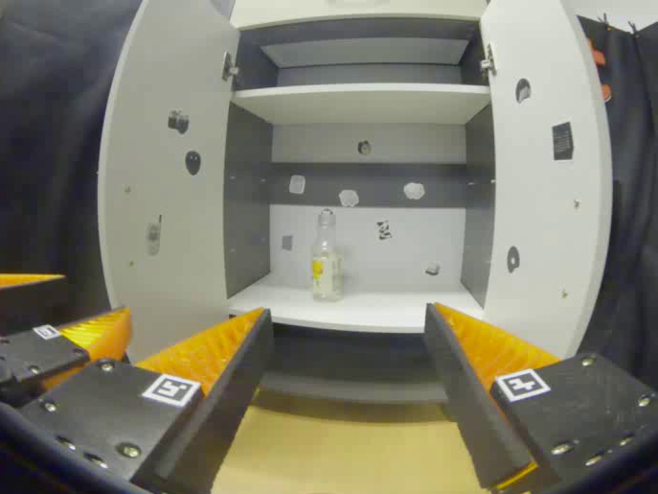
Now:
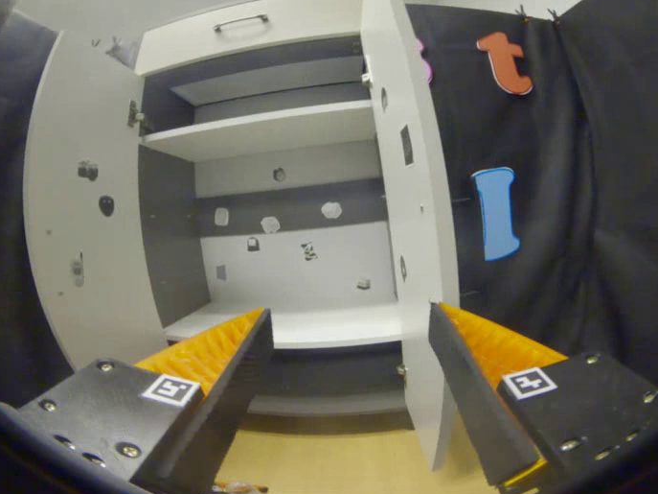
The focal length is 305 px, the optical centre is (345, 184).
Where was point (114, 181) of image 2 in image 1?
[202, 136]
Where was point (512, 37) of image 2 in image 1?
[596, 44]
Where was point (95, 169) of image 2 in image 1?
[185, 121]
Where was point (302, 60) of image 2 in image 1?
[411, 36]
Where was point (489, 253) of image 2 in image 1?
hidden
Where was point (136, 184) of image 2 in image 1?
[223, 142]
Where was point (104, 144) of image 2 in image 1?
[197, 95]
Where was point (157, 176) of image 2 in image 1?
[241, 135]
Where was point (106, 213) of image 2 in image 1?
[192, 170]
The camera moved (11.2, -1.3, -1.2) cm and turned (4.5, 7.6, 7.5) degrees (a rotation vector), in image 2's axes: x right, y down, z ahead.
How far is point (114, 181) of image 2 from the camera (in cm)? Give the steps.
In image 1: (202, 136)
Lens distortion: too large to triangulate
Depth ≈ 42.3 cm
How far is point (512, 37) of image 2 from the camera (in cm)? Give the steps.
In image 1: (596, 44)
Lens distortion: too large to triangulate
Depth ≈ 91.2 cm
